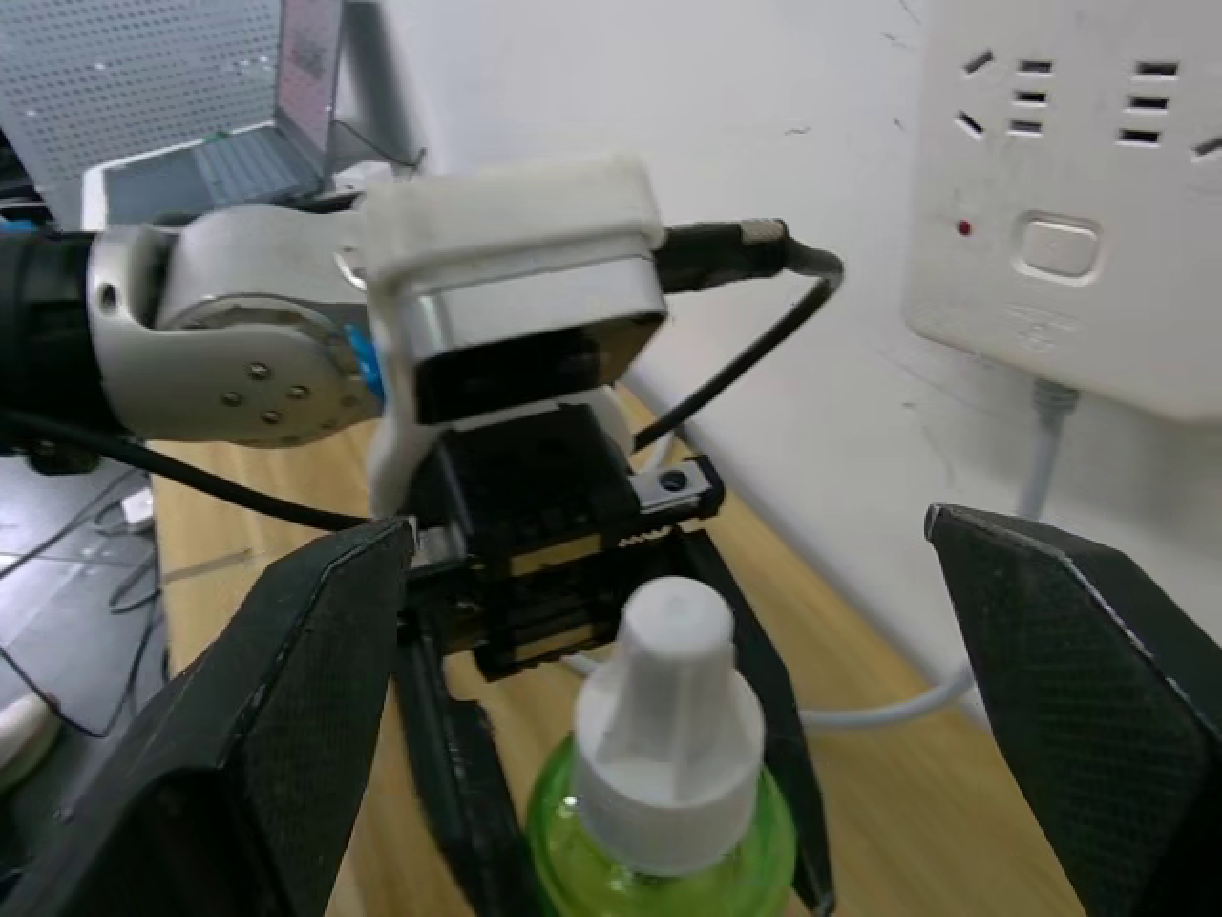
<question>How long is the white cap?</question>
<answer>4.5 cm</answer>
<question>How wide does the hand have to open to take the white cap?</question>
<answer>2.7 cm</answer>
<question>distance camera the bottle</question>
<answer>10.3 cm</answer>
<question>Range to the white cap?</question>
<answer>10.2 cm</answer>
